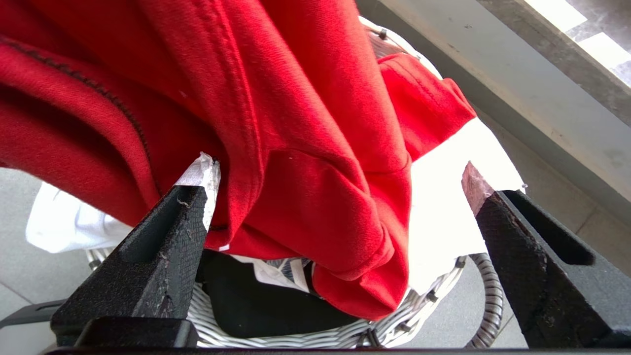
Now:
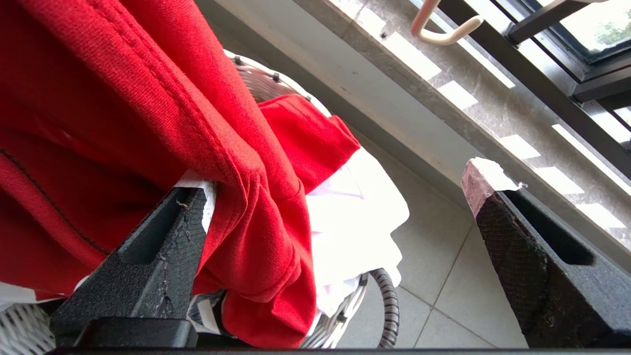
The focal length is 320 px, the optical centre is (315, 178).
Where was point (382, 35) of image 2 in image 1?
out of view
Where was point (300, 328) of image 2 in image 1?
[389, 303]
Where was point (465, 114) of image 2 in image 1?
[614, 76]
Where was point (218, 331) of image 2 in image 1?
[307, 290]
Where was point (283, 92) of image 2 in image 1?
[389, 51]
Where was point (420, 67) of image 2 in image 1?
[559, 17]
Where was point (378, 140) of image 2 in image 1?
[484, 106]
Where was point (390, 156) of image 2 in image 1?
[498, 125]
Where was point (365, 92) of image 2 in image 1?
[477, 49]
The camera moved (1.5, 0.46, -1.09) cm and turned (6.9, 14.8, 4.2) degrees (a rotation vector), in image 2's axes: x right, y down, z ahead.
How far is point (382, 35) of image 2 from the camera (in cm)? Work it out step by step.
Same point in image 1: out of view, so can't triangulate
Depth by eye ≈ 43.4 cm
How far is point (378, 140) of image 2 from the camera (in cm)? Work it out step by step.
Same point in image 1: (484, 106)
Lens distortion: small
Corrected for the turn = (484, 106) rotated by (-6.9, -14.8, -4.2) degrees = (383, 142)
Shift in x = 383 − 378 = 5 px, too small to triangulate
Depth by eye ≈ 70.8 cm
